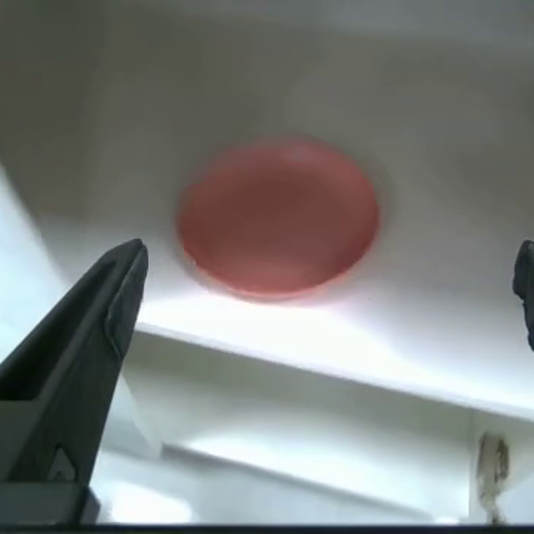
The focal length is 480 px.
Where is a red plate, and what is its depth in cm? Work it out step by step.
Location: (278, 218)
Opposite edges: (180, 241), (375, 198)
Size in pixels = √((375 − 180)² + (241 − 198)²) = 200 px
Physical size ≈ 16.9 cm
Depth = focal length × physical size ÷ size in pixels = 480 × 16.9 ÷ 200 = 40.6 cm
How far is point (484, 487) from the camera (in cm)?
45.4
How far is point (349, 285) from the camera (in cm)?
36.6
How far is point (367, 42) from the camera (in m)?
0.564
